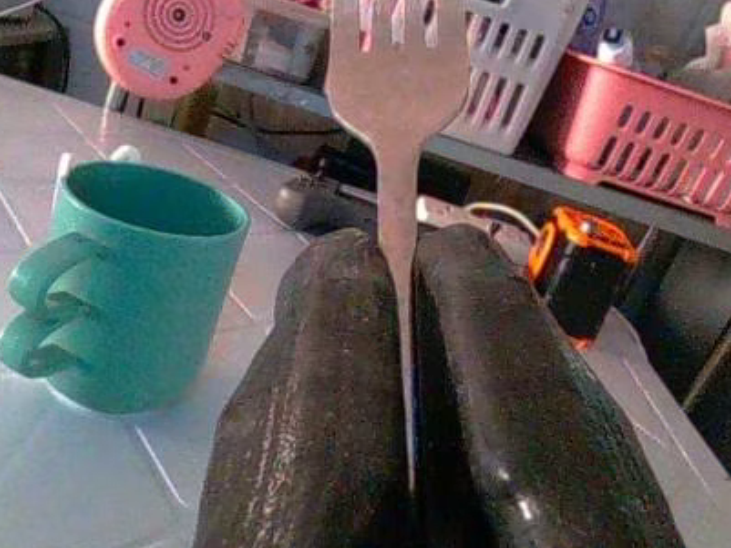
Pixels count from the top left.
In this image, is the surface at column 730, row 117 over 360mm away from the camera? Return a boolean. true
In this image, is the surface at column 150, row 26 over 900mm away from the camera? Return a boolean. false
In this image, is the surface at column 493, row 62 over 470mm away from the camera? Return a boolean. true
